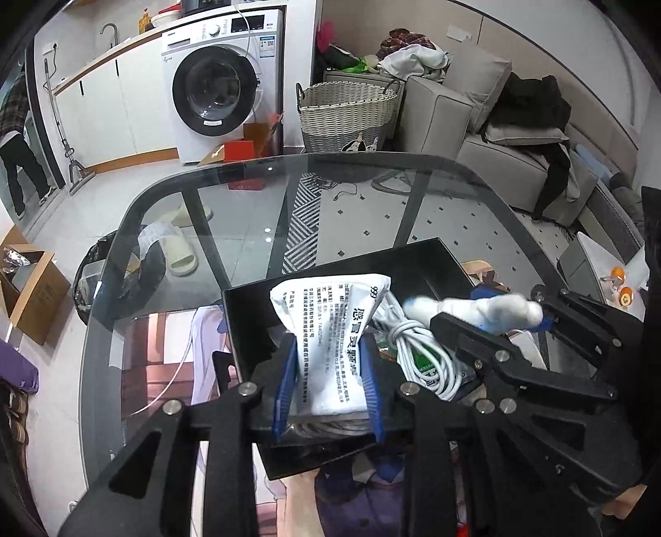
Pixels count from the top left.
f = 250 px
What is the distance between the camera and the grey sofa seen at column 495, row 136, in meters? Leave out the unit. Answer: 0.903
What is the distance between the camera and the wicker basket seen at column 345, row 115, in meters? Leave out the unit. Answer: 0.833
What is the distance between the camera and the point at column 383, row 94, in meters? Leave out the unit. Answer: 1.037
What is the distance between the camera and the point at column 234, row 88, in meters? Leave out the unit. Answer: 0.900
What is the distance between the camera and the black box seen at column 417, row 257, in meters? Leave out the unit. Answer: 0.200
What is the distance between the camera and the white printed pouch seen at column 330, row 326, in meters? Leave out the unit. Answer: 0.116
